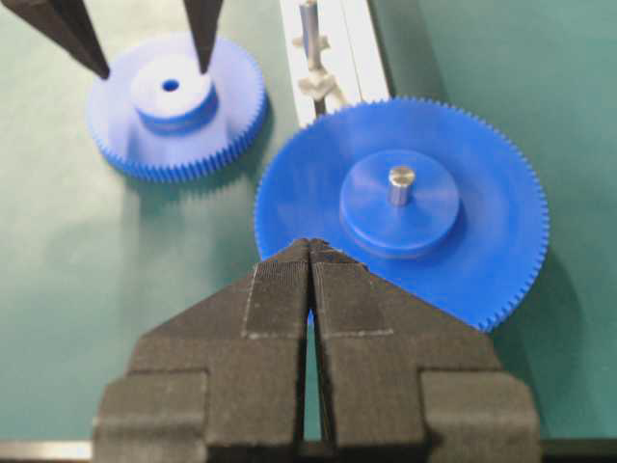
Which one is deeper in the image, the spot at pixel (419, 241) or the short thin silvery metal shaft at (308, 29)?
The short thin silvery metal shaft at (308, 29)
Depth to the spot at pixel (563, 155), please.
Approximately 0.39 m
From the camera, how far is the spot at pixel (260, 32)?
Approximately 0.46 m
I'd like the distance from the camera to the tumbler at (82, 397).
Not in view
